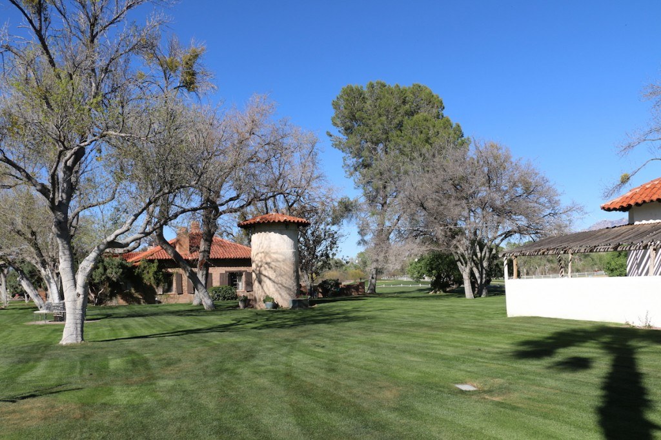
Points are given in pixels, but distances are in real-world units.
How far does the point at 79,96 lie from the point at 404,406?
11447 millimetres

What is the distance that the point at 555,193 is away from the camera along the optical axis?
108 feet

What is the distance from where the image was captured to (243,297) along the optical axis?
2811 centimetres

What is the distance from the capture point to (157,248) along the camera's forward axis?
139ft

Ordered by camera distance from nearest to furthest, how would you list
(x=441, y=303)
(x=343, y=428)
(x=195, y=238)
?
(x=343, y=428) < (x=441, y=303) < (x=195, y=238)

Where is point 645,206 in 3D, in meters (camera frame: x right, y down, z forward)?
(11.58, -0.49, 18.88)

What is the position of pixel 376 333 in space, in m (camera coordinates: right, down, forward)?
(1.28, 3.19, 14.41)

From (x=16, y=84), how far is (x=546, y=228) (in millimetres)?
29345

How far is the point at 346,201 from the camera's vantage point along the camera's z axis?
42062mm

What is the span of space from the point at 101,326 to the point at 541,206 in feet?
85.6

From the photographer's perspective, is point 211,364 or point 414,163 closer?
point 211,364

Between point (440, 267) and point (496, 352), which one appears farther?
point (440, 267)

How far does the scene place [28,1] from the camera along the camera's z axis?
13094 mm

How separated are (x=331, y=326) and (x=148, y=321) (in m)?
8.84

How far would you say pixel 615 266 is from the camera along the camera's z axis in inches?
1582

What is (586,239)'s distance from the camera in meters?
18.1

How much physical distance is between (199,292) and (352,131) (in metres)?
25.8

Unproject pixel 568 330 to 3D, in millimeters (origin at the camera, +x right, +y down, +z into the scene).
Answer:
(6618, 3062, 14305)

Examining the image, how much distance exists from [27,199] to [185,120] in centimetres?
1304

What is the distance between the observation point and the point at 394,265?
35.3 m

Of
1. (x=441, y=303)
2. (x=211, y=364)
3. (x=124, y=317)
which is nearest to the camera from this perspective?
(x=211, y=364)

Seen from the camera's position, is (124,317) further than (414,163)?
No

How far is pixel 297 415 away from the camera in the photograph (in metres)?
6.48
